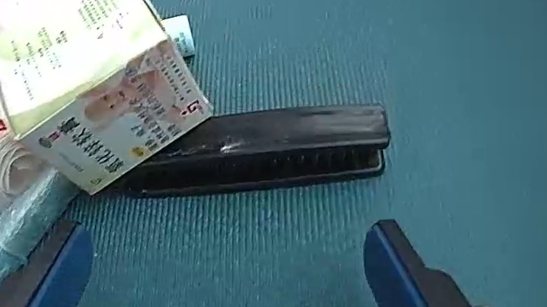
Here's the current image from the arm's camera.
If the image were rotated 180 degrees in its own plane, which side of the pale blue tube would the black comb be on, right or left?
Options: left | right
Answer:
left
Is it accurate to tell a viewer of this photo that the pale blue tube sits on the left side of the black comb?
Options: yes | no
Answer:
yes
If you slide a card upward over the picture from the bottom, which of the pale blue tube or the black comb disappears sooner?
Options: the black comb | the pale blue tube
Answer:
the pale blue tube
